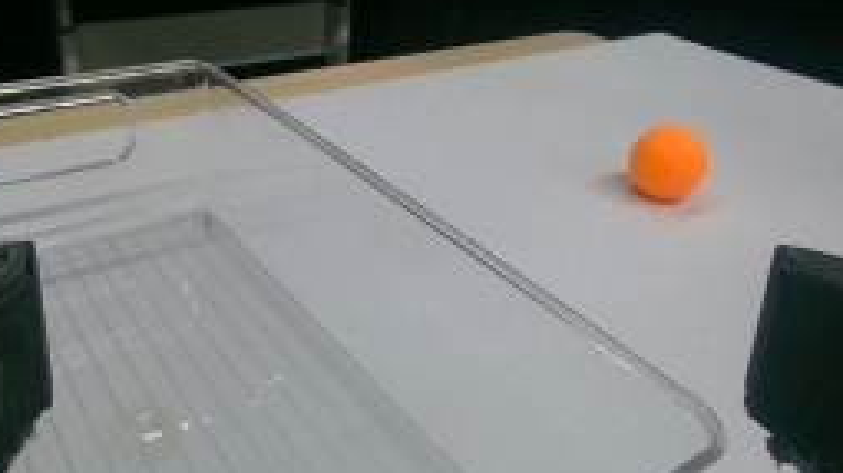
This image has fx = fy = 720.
Input: Could you tell me the width of the small round orange plastic ball? In cm, please.
Output: ~4.3 centimeters
Input: Need depth of the small round orange plastic ball from the camera. In cm, please.
Output: ~38.7 centimeters
